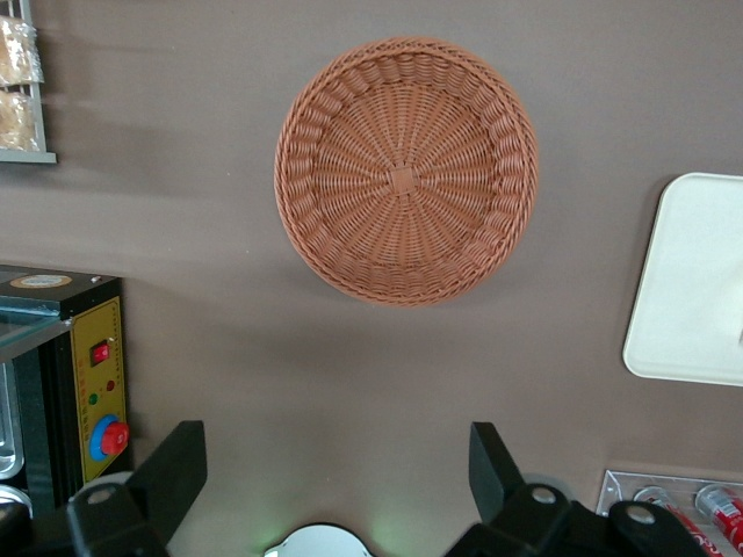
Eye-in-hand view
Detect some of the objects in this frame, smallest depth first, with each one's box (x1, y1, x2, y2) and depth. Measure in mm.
1. black and yellow machine: [0, 265, 132, 516]; 520 mm
2. round wicker basket: [275, 37, 538, 306]; 537 mm
3. white plastic tray: [623, 173, 743, 385]; 583 mm

